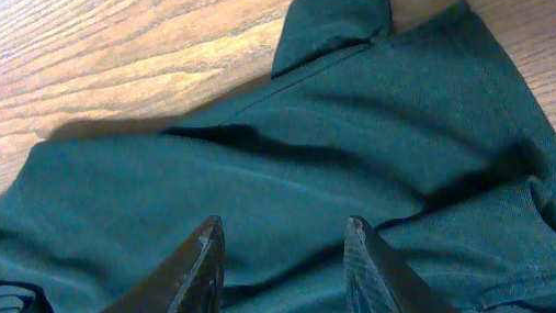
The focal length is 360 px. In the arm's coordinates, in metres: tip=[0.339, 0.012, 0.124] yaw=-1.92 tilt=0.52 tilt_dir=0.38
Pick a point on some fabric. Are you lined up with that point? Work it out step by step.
Fabric: pixel (392, 132)
Going straight down, the gripper lands at: (363, 162)
Gap right in the picture ≈ 0.016 m
Gap up in the picture ≈ 0.020 m
Picture right, in the arm's axes = (cos(yaw), sin(yaw)) = (cos(-1.92), sin(-1.92)) = (-0.342, -0.940)
Picture up, in the arm's axes = (-sin(yaw), cos(yaw)) = (0.940, -0.342)
Move = gap right × picture right + gap up × picture up = 0.016 × (-0.342, -0.940) + 0.020 × (0.940, -0.342) = (0.013, -0.022) m
New position = tip + move = (0.339, 0.012) + (0.013, -0.022) = (0.352, -0.010) m
Length of the move = √(0.013² + (-0.022)²) = 0.026 m
Lined up (within 0.02 m)? 0.026 ≥ 0.02, so no
